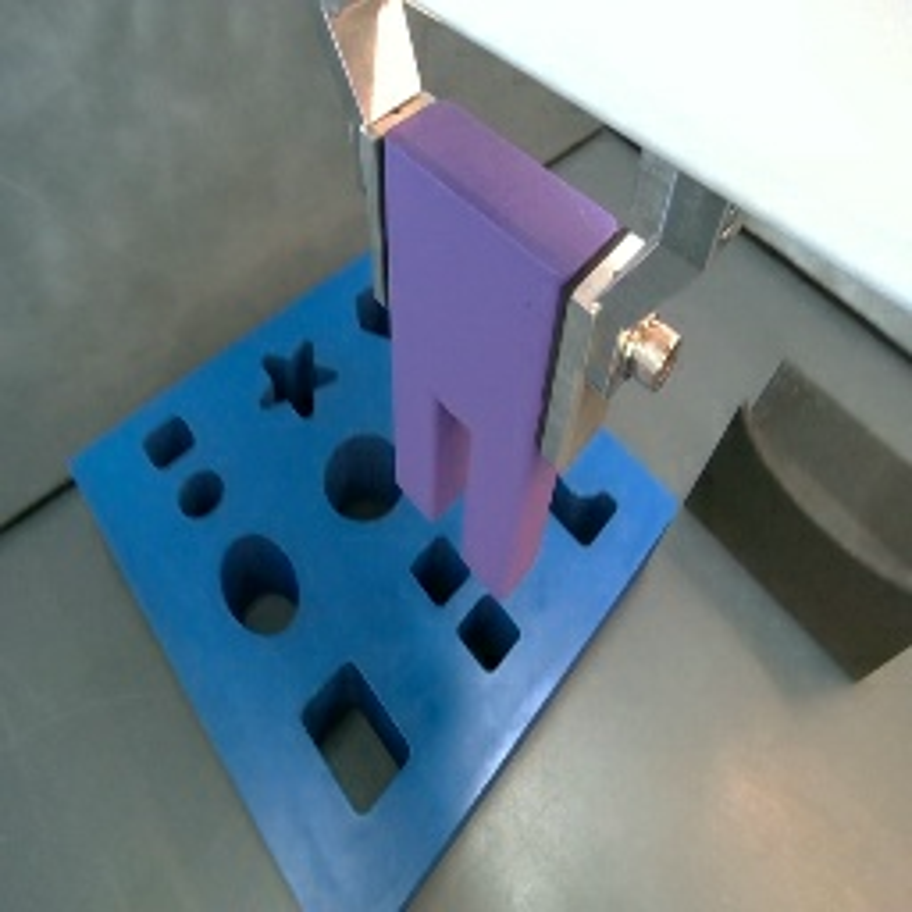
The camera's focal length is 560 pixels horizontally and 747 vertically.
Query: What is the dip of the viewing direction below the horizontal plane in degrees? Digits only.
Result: 53
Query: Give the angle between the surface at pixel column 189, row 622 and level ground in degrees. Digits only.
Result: 1
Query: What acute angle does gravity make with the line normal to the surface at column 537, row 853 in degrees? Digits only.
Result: 0
